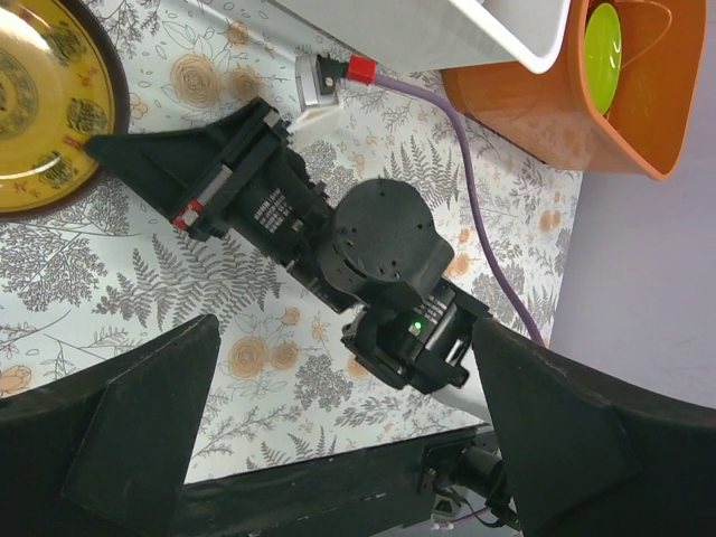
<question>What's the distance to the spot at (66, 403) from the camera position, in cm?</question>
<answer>7.5 cm</answer>
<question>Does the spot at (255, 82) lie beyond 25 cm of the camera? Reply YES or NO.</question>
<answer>YES</answer>
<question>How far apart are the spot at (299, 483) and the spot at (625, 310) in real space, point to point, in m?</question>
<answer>0.652 m</answer>
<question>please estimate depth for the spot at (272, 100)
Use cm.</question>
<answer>38.3 cm</answer>
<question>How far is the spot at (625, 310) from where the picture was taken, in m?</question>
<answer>0.781 m</answer>
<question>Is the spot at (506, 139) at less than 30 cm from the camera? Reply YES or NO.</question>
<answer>NO</answer>
